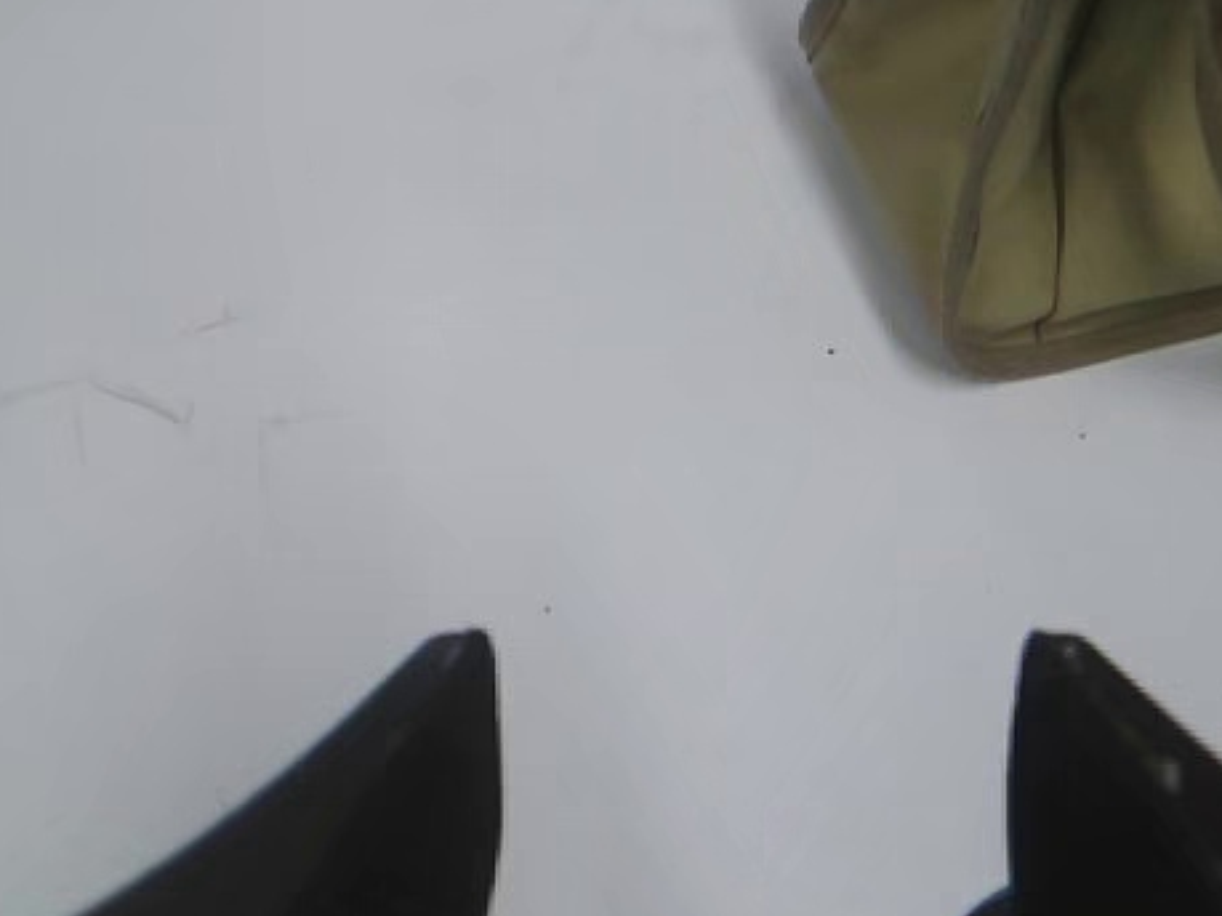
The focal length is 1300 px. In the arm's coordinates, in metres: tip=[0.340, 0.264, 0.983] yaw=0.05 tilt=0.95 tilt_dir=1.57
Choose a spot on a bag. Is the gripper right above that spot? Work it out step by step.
Bag: pixel (1186, 62)
Where the gripper would land: below the picture
Offset right in the picture ≈ 0.123 m
Offset up in the picture ≈ 0.224 m
Picture right, in the arm's axes = (cos(yaw), sin(yaw)) = (cos(0.05), sin(0.05)) = (0.999, 0.050)
Picture up, in the arm's axes = (-sin(yaw), cos(yaw)) = (-0.050, 0.999)
Move = offset right · picture right + offset up · picture up = 0.123 · (0.999, 0.050) + 0.224 · (-0.050, 0.999) = (0.112, 0.230) m
Goal = tip + move = (0.340, 0.264) + (0.112, 0.230) = (0.452, 0.494) m
Distance to move = √(0.112² + 0.230²) = 0.256 m
Lined up (within 0.02 m)? 0.256 ≥ 0.02, so no
